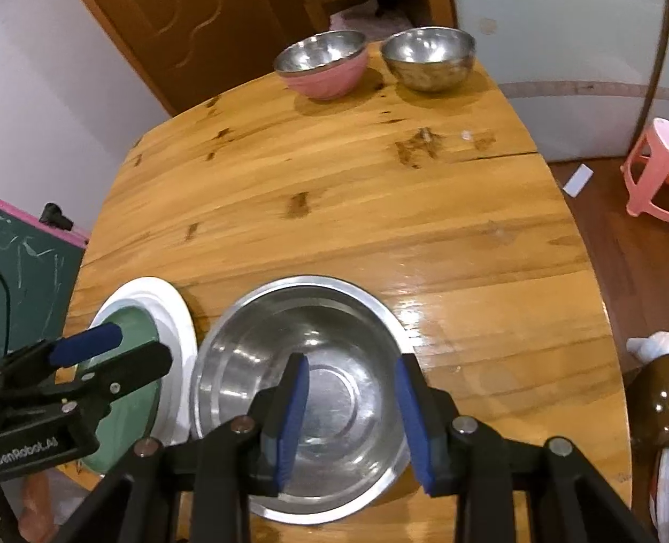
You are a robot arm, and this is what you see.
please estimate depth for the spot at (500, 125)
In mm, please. About 280 mm
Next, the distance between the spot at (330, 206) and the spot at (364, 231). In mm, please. About 46 mm
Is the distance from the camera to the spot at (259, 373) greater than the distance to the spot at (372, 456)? Yes
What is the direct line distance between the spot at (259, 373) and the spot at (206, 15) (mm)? About 1494 mm
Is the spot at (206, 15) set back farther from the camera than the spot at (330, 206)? Yes
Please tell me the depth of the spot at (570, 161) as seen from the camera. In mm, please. About 956 mm
